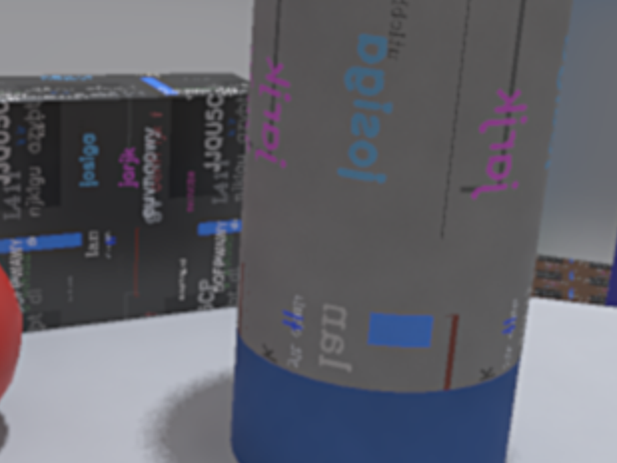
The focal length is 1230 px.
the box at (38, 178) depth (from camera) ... 43.9 cm
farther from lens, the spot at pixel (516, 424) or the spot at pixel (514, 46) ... the spot at pixel (516, 424)
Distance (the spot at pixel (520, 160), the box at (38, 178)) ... 18.7 cm
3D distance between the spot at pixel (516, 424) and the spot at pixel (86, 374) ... 14.7 cm
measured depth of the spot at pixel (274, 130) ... 33.2 cm
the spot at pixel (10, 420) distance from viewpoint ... 39.1 cm
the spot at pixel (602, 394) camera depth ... 43.8 cm
